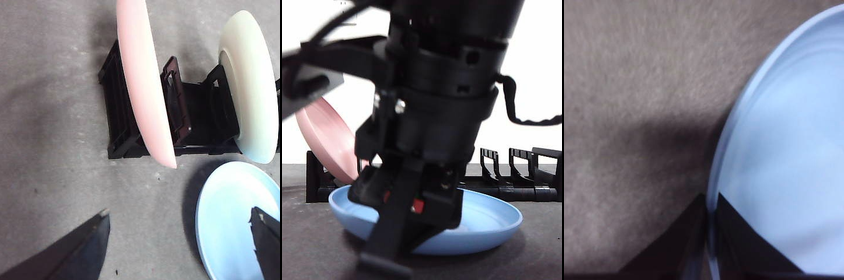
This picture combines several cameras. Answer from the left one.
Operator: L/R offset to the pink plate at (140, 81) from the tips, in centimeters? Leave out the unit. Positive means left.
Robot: 3.4
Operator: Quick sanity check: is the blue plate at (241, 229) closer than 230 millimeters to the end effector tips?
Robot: no
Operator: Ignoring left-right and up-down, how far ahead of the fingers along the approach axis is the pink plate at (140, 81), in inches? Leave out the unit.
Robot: 4.8
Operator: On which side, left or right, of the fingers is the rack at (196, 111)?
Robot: right
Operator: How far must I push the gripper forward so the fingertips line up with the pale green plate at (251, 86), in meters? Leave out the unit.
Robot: 0.202
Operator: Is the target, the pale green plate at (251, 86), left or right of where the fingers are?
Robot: right
